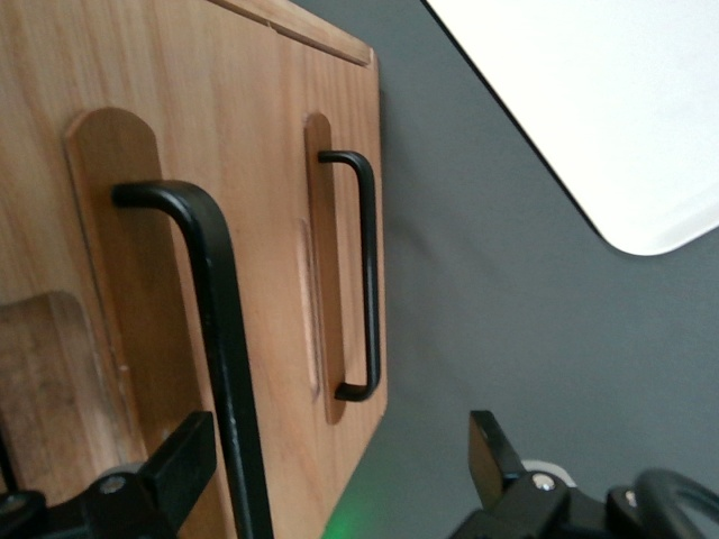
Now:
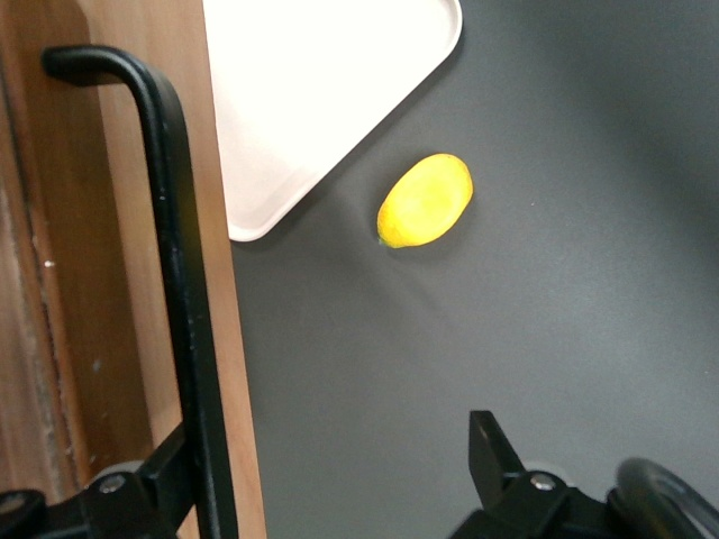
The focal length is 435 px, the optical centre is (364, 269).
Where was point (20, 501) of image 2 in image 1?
on the gripper
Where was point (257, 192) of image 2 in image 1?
[662, 197]
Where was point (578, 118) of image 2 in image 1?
out of view
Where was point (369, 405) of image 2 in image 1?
out of view
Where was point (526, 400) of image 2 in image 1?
out of view
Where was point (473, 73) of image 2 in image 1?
out of view
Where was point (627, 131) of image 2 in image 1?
out of view
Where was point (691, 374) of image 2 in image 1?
out of view
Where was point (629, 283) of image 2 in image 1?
out of view
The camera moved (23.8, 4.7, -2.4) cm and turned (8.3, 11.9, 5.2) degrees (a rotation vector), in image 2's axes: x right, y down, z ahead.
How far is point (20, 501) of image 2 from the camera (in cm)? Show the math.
Same point in image 1: it moves with the camera, so can't triangulate
Depth by eye ~ 9.5 cm
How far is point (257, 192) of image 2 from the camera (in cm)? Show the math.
Same point in image 1: (662, 197)
Lens distortion: small
Corrected for the turn = (662, 197) rotated by (-8.3, -11.9, -5.2) degrees = (537, 245)
Disparity in x = 537 - 257 = 280 px
Pixels from centre = 537 - 364 = 173 px
Depth = (focal length * move right - pixels from centre * move ahead) / disparity = (435 * 23.8 - 173 * (-2.4)) / 280 = (10353 - (-415.2)) / 280 = 10768.2 / 280 = 38.5 cm
